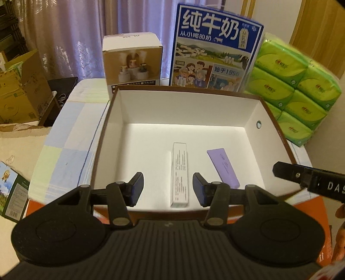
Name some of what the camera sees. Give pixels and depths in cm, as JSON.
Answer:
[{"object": "long narrow carton", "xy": [180, 172], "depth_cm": 28.8}, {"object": "open white box", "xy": [248, 112], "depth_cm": 38.0}, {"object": "lilac tube", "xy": [224, 166], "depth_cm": 33.6}, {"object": "milk case", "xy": [215, 49], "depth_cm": 36.5}, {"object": "desk", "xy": [65, 138], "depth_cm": 35.0}, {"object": "small brown carton", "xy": [132, 62], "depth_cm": 31.9}]

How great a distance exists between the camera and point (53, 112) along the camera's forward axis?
0.999 metres

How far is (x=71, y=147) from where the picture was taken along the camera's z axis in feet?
1.104

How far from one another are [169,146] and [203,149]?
3.10 inches

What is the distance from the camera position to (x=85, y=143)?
13.73 inches

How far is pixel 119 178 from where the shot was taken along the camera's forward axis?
309mm

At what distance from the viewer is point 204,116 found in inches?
15.39

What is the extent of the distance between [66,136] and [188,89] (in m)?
0.321

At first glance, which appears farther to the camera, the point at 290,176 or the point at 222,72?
the point at 222,72

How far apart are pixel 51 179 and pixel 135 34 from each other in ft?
1.307

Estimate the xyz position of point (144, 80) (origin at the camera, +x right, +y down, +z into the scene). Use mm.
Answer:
(-56, -136, 365)

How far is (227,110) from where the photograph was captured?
0.375m

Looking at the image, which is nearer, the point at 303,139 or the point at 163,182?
the point at 163,182

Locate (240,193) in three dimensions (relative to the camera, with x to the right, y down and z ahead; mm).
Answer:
(45, 35, 89)

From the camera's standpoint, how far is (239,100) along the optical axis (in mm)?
350

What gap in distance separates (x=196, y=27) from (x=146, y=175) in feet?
1.203

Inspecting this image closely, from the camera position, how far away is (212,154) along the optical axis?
359mm

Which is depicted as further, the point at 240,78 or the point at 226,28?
the point at 240,78
